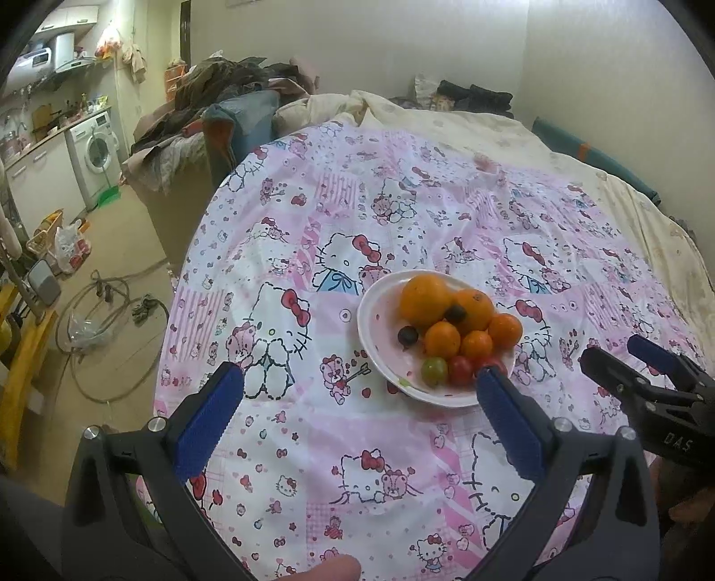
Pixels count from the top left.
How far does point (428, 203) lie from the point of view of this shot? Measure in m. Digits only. 0.538
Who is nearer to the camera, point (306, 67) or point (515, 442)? point (515, 442)
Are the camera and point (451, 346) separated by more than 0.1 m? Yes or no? Yes.
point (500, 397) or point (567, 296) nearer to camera point (500, 397)
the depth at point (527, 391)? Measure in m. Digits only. 0.260
